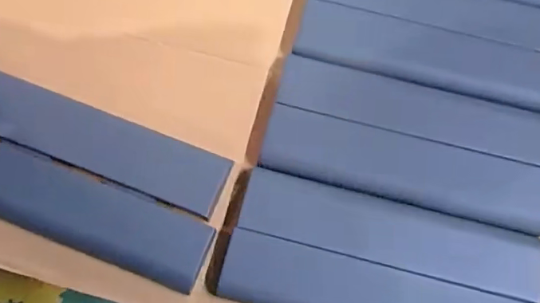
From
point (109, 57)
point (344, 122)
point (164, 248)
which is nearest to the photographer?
point (164, 248)

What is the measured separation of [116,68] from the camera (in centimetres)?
59.9

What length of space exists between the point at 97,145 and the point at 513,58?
1.652 ft

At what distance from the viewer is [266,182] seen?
52.6 cm

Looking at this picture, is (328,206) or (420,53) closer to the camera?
(328,206)

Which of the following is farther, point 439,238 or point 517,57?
point 517,57

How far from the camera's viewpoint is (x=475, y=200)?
1.713 ft

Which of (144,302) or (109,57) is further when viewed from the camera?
(109,57)

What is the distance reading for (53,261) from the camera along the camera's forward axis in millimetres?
508

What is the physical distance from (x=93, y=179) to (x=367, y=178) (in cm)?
30.2

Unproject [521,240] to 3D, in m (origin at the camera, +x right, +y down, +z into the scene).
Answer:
(0.274, 0.097, 0.510)

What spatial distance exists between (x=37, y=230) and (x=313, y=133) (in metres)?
0.321

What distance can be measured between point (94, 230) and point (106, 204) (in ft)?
0.096

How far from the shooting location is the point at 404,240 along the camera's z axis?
0.503 metres

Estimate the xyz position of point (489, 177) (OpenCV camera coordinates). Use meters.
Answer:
(0.247, 0.030, 0.529)

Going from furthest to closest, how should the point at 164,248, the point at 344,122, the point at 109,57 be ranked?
the point at 109,57
the point at 344,122
the point at 164,248

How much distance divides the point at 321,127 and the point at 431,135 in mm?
127

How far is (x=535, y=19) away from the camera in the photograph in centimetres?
60.0

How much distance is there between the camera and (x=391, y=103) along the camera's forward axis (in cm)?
55.3

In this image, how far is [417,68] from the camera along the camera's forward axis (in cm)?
57.1

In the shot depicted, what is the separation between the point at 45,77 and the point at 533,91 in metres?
0.594

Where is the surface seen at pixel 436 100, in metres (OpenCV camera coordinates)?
(0.197, -0.060, 0.558)

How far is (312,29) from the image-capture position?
582 millimetres
